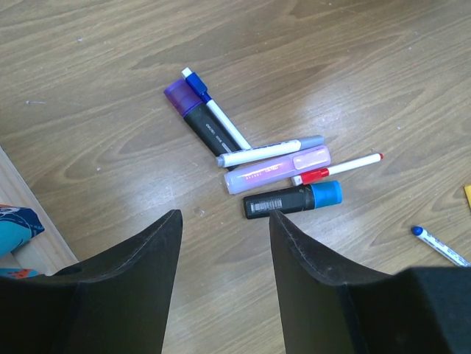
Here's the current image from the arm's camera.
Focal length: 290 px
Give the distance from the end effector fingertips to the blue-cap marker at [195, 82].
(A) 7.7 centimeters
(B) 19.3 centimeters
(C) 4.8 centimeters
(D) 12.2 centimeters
B

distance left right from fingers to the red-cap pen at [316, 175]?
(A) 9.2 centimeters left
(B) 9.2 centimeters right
B

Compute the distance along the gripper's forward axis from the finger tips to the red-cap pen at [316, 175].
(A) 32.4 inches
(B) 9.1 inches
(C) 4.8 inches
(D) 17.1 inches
C

